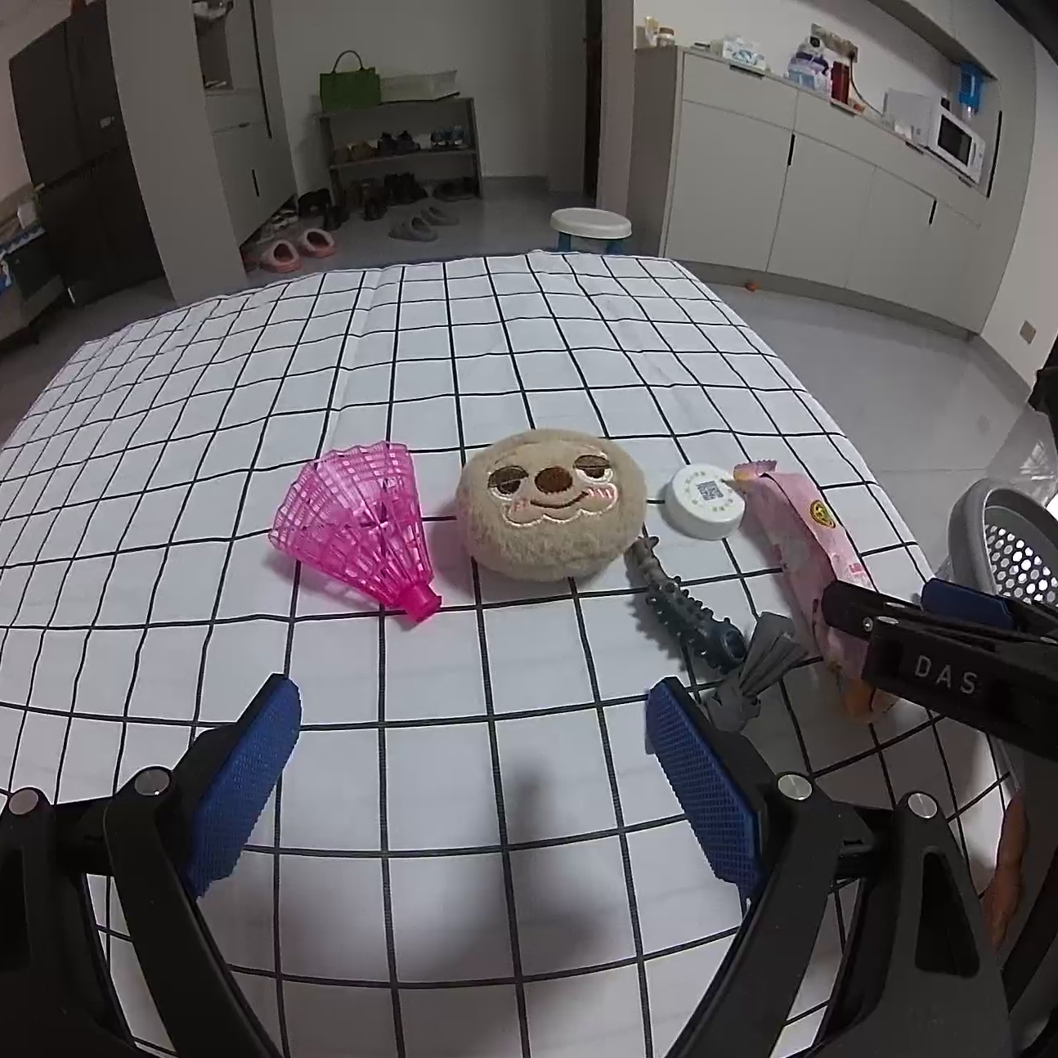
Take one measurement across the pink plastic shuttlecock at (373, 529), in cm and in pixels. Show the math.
Actual span ≈ 5.8 cm
Edge pixels: (345, 582), (411, 459)
Span in pixels = √((411 − 345)² + (582 − 459)²) = 140 px
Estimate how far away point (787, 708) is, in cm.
16.0
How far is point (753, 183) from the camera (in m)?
1.081
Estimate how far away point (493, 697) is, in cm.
17.4
